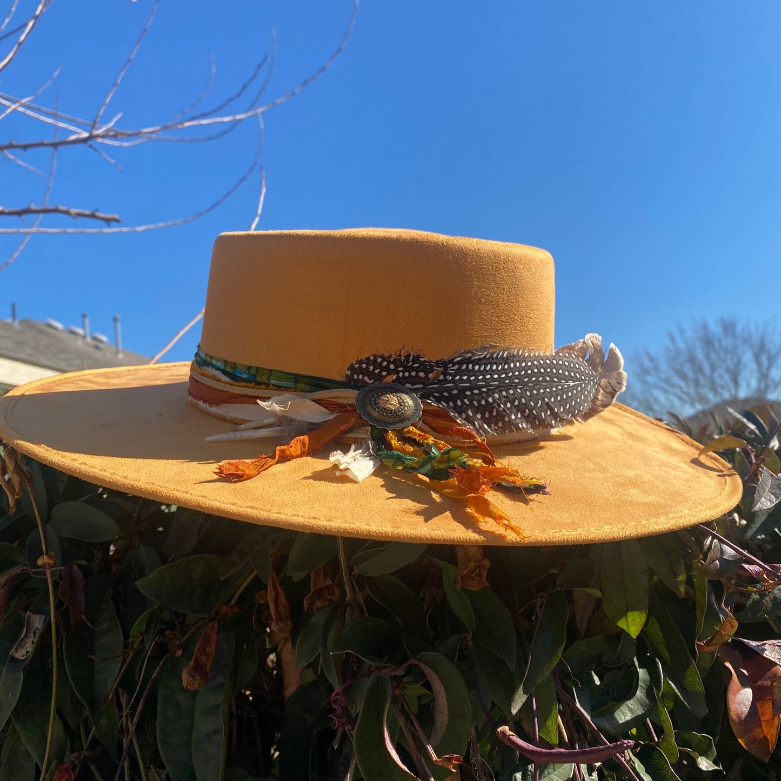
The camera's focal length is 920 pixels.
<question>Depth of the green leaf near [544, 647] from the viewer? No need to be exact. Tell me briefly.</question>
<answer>Somewhere near 42 centimeters.</answer>
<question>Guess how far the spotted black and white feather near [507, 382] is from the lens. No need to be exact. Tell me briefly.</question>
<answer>46 centimeters from the camera.</answer>
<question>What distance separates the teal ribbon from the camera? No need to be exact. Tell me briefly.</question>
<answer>The camera is 48 centimeters from the teal ribbon.</answer>
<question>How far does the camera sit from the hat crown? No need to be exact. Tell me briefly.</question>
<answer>46 centimeters, roughly.</answer>
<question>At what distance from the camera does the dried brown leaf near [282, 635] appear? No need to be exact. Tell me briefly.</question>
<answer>That's 45 centimeters.</answer>
